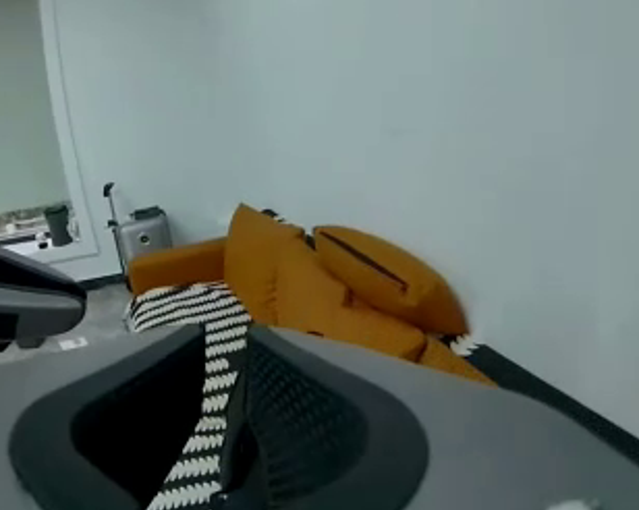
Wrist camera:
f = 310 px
<question>What's the depth of the point at <401, 253> in this frame (millimeters)? Just the number.</question>
<answer>646</answer>
<question>How far apart, point to point, are the point at <498, 338> and the point at <415, 276> (millimeters)? Just the number.</question>
<answer>204</answer>
<question>What depth would a depth sensor at the camera report for the point at <415, 276> (millimeters)? Just the number.</question>
<answer>574</answer>
